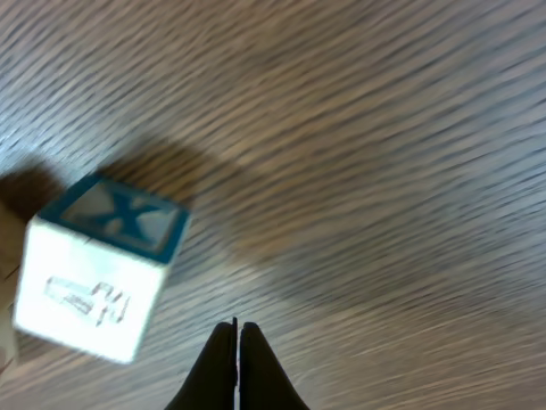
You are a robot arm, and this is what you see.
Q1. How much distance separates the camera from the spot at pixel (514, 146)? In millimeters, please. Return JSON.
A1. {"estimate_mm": 96}

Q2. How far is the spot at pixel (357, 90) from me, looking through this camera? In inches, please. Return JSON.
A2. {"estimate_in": 3.5}

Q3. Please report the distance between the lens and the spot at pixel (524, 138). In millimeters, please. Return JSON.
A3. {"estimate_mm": 96}

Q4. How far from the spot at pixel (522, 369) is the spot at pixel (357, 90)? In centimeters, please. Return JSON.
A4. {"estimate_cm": 10.9}

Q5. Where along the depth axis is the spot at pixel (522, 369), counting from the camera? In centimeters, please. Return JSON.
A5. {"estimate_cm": 12.8}

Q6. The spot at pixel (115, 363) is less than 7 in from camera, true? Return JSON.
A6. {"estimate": true}

